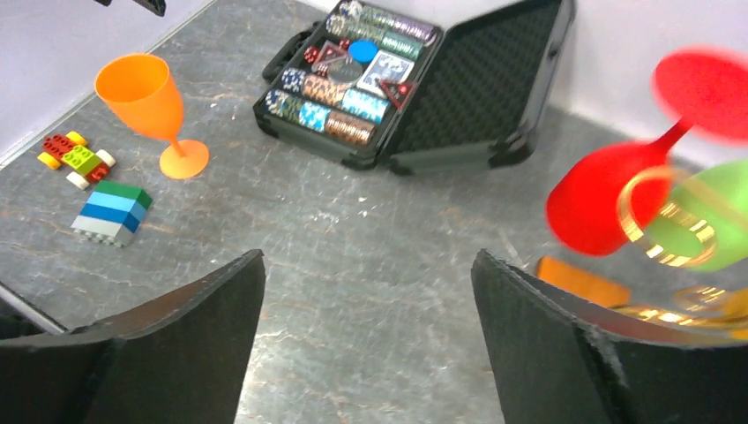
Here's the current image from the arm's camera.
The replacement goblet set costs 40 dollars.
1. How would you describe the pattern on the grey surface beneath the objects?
The grey surface has a mottled pattern with lighter and darker patches.
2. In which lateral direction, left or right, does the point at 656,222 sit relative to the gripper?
right
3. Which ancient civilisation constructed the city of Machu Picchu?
The Inca civilisation constructed Machu Picchu.
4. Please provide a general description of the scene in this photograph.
The photograph looks down on a grey surface bordered by pale walls, with two dark gripper fingers at the lower edge. An orange goblet and some toy building bricks are on the left, and a black case containing stacks of round chips is at the top. On the right are red and green items along with some shiny gold-coloured objects, which appear blurred.
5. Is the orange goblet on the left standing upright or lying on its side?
Standing upright
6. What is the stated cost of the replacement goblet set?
40 dollars
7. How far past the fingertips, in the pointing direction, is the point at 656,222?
11.7 cm
